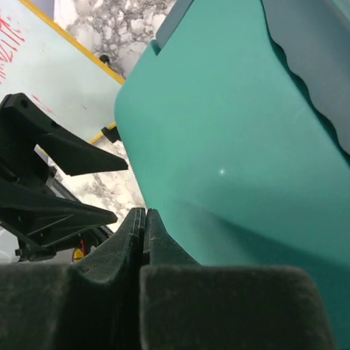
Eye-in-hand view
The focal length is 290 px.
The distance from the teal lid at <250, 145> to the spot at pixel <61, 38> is 32 cm.
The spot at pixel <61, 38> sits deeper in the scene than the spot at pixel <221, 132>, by 20 cm.
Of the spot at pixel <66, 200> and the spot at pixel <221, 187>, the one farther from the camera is the spot at pixel <66, 200>.
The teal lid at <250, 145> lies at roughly 14 cm from the camera.
